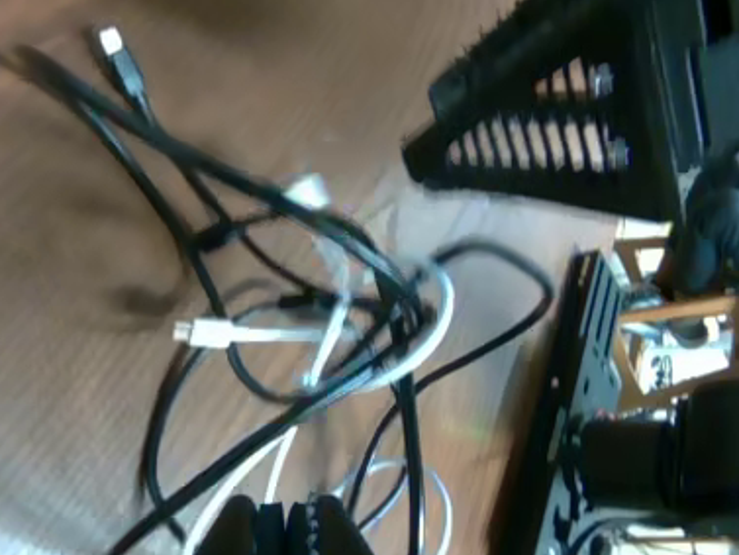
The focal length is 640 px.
foreground pick, the point at (383, 4) vs the point at (134, 240):
the point at (134, 240)
viewer distance to the point at (465, 432):
421 mm
the point at (242, 185) observed depth:
282 mm
the point at (71, 550) camera range:
209 mm
farther from lens, the point at (710, 148) or the point at (559, 442):
the point at (559, 442)
true distance the point at (242, 185) to the point at (465, 432):
231 mm
